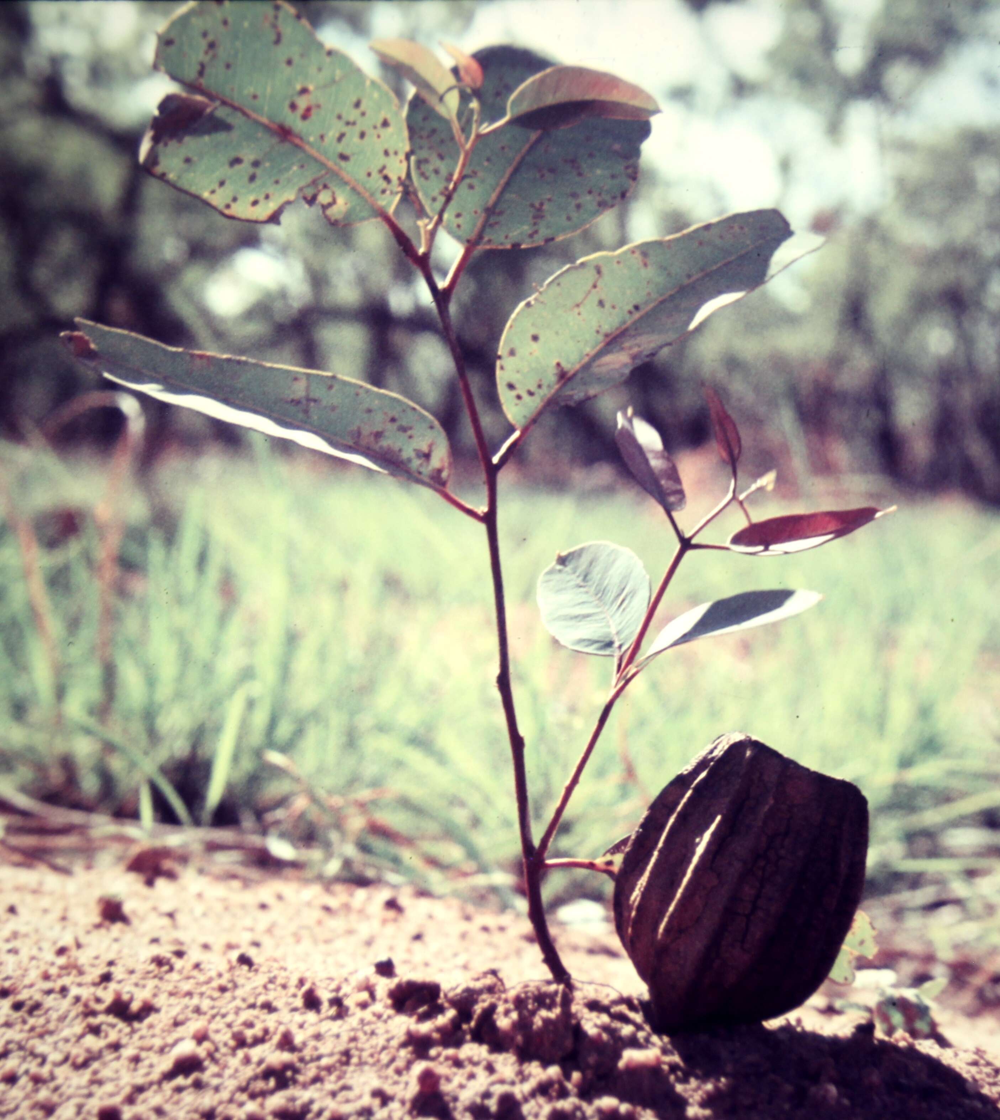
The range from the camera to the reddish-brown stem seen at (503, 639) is 18.2cm.
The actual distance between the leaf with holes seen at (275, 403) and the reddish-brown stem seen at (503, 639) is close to 4.9cm.
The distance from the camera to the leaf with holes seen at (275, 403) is 17.5cm.
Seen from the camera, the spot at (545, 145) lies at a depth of 17.7cm.
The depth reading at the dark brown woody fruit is 18.0cm.
